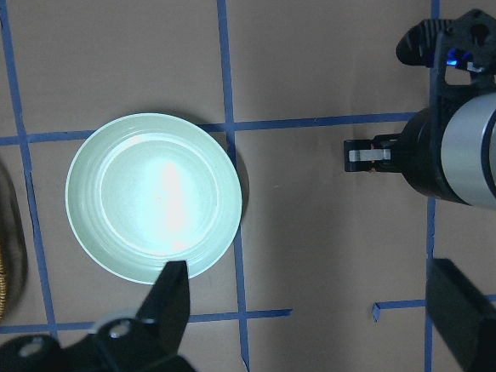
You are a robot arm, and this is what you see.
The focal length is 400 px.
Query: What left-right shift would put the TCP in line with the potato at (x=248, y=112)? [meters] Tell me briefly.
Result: I'd need a view that shows the potato, and this one doesn't.
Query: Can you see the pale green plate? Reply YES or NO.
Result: YES.
